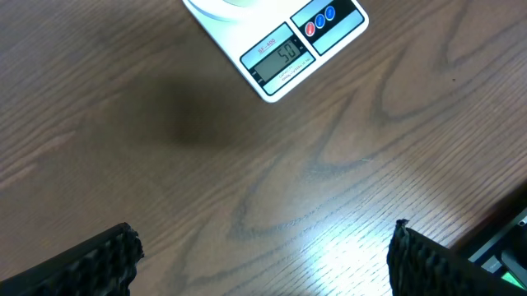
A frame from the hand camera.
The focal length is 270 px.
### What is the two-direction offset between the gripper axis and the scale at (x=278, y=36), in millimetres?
15 millimetres to the right / 53 millimetres up

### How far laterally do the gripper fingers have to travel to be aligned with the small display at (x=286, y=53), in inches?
1 inch right

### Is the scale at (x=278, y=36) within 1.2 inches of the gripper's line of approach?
no

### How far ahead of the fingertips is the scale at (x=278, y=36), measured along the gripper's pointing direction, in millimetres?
251 millimetres

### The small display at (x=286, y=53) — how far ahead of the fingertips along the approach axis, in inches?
10 inches

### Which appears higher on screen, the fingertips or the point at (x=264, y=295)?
the fingertips

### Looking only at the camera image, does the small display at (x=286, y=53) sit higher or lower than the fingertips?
higher

